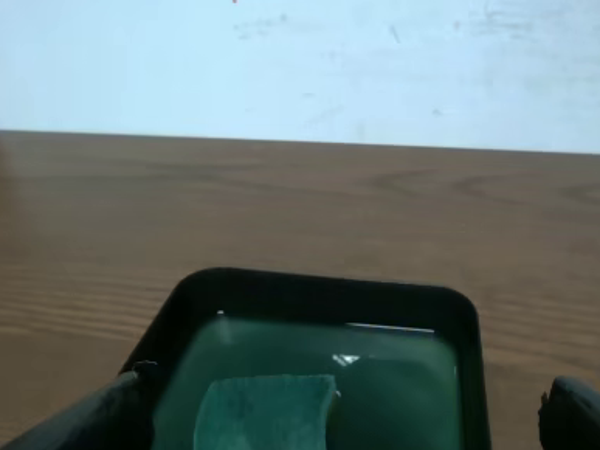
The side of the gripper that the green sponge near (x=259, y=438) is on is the left.
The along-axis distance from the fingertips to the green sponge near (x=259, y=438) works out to 9.6 centimeters.
